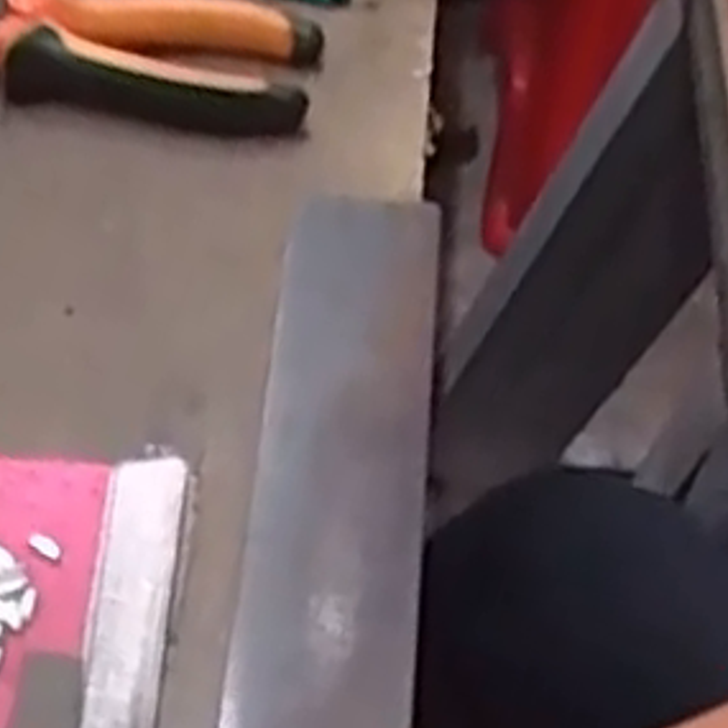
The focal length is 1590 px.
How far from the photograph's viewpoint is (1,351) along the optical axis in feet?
1.63

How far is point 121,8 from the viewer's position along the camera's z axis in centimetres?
58.0

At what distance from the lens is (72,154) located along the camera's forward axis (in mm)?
554

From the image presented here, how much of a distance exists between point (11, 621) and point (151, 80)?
226 millimetres

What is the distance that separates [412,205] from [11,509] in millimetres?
172

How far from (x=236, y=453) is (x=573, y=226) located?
469 mm

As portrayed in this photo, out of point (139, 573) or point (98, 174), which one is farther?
point (98, 174)

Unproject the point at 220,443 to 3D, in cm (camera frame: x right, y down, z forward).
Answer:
(-4.2, 2.3, 47.3)

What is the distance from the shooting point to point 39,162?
1.808 feet

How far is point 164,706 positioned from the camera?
0.42 m

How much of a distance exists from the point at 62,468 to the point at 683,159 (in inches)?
19.19

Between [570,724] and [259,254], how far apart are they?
236 mm

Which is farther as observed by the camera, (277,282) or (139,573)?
(277,282)

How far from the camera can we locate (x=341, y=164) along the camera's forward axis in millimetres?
549

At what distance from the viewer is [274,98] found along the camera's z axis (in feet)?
1.83

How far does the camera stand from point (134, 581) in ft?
1.39

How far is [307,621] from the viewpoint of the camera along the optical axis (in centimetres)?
42.6

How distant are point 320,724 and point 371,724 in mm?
13

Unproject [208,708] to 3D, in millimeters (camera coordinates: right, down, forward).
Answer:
(-41, 91, 412)

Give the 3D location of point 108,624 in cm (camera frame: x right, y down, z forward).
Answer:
(-6.8, 6.9, 41.5)
